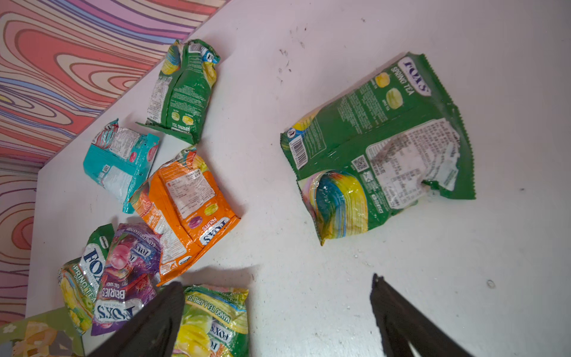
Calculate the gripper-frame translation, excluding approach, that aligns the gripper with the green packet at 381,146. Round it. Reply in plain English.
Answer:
4 in to the right and 1 in up, then it's aligned.
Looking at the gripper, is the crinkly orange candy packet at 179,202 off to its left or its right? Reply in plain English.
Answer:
Going by the photo, left.
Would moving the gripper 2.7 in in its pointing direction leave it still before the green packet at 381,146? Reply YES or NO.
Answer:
YES
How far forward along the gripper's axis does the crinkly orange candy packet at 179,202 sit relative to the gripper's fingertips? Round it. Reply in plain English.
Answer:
Around 6 in forward.
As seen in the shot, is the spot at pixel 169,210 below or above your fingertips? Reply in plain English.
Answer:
The spot at pixel 169,210 appears above the fingertips in the shot.
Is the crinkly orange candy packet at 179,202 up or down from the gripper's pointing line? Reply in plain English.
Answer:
In the gripper frame, pointing straight at the crinkly orange candy packet at 179,202 requires the gripper to move down.
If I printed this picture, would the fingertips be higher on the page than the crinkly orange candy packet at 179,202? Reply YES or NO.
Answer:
NO.
